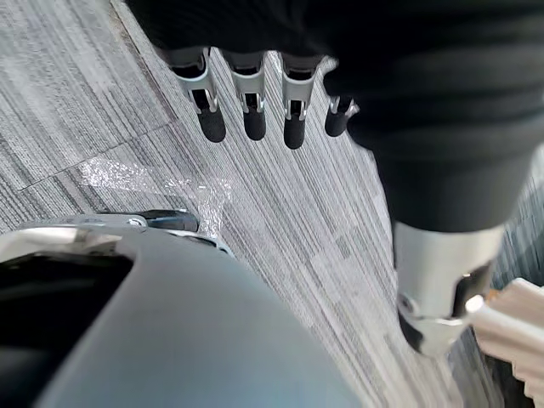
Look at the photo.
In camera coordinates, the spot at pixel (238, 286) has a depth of 111 millimeters.
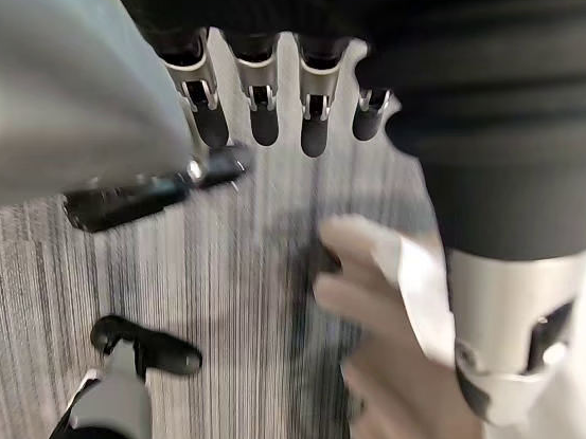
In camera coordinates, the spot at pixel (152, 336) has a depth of 576 millimeters.
